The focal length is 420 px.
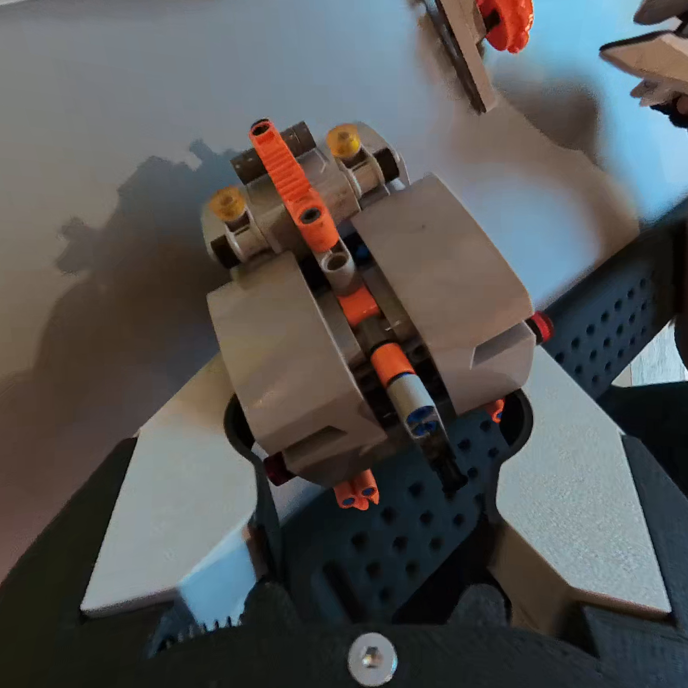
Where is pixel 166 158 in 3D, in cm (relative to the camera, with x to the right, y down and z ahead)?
(-6.5, -6.8, 16.9)

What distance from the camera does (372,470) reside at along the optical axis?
0.736ft

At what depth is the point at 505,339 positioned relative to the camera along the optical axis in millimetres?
87

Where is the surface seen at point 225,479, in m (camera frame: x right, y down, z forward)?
(-0.022, 0.026, 0.080)

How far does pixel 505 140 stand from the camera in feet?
0.852

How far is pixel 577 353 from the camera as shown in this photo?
0.301 meters

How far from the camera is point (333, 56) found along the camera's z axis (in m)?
0.196

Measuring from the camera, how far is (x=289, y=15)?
18.5 centimetres

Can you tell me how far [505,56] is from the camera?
0.818 ft

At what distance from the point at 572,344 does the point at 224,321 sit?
0.287 meters

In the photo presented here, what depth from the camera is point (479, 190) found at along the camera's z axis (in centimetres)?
25.4

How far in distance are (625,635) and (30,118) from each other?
201mm

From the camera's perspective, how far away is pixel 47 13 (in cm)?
14.8

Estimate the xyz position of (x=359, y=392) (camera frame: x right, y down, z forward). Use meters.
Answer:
(0.004, 0.010, 0.087)
